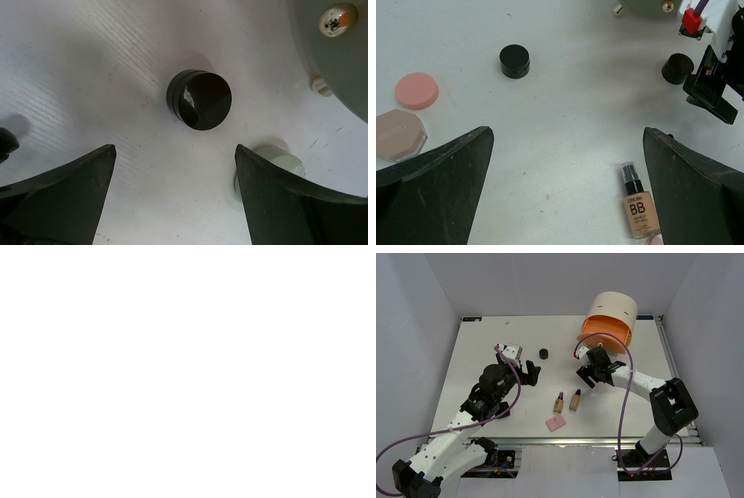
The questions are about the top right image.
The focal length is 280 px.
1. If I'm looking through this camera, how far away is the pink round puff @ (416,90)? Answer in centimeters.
Seen from the camera, the pink round puff @ (416,90) lies at a depth of 39.7 centimeters.
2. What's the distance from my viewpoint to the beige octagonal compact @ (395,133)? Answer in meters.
The distance between the lens and the beige octagonal compact @ (395,133) is 0.351 meters.
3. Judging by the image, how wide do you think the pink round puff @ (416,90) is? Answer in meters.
Side to side, the width of the pink round puff @ (416,90) is about 0.058 meters.
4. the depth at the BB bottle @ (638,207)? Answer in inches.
The BB bottle @ (638,207) appears at a camera distance of 13.6 inches.
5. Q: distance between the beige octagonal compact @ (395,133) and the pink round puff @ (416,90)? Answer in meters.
The distance separating the beige octagonal compact @ (395,133) and the pink round puff @ (416,90) is roughly 0.074 meters.
